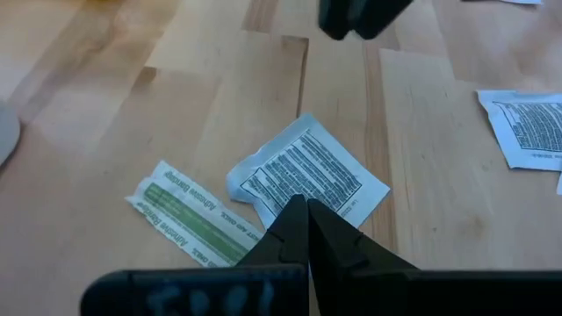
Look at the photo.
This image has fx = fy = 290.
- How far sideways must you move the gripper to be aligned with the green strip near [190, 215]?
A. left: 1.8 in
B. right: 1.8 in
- A. left: 1.8 in
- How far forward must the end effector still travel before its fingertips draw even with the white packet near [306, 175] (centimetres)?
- 1.5 cm
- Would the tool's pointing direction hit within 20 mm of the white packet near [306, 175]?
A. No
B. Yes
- B. Yes
